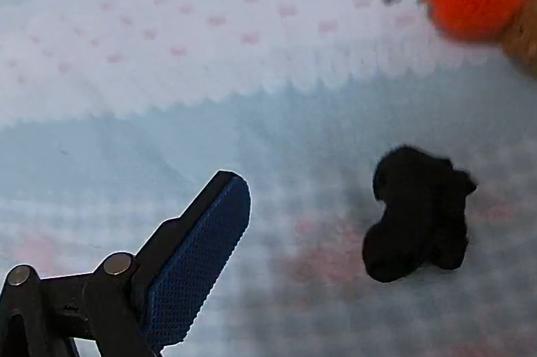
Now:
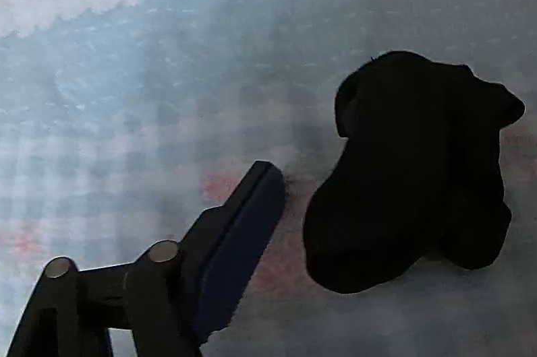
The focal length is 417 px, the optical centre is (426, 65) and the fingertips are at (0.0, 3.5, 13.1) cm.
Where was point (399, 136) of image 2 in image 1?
[410, 203]
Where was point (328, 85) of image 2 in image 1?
[363, 165]
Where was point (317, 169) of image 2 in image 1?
[362, 218]
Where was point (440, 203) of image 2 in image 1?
[431, 236]
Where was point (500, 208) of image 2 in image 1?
[463, 238]
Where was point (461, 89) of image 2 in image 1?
[442, 173]
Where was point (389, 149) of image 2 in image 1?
[405, 210]
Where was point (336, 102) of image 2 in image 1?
[374, 181]
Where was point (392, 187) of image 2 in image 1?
[408, 229]
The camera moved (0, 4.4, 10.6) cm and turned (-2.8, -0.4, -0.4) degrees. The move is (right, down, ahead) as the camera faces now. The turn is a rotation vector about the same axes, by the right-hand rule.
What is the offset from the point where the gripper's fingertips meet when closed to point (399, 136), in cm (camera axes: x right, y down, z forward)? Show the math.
Match in image 1: (410, 203)
Lens distortion: too large to triangulate
Estimated depth ≈ 11.8 cm
Right of the camera = (x - centre x) · depth / focal length = (399 - 426) · 11.8 / 417 = -0.8 cm
Down from the camera = (y - centre y) · depth / focal length = (136 - 65) · 11.8 / 417 = 2.0 cm
Offset = (right, down, depth) - fingertips = (-0.8, 2.0, 11.8) - (0.0, 3.5, 13.1) = (-0.8, -1.5, -1.3) cm
If I closed now, would that point be between the fingertips? maybe
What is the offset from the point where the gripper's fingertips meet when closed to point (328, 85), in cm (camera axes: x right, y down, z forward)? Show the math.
Match in image 1: (363, 165)
Lens distortion: too large to triangulate
Estimated depth ≈ 16.1 cm
Right of the camera = (x - centre x) · depth / focal length = (328 - 426) · 16.1 / 417 = -3.8 cm
Down from the camera = (y - centre y) · depth / focal length = (85 - 65) · 16.1 / 417 = 0.8 cm
Offset = (right, down, depth) - fingertips = (-3.8, 0.8, 16.1) - (0.0, 3.5, 13.1) = (-3.8, -2.7, 3.0) cm
If I closed now, would that point be between the fingertips? no
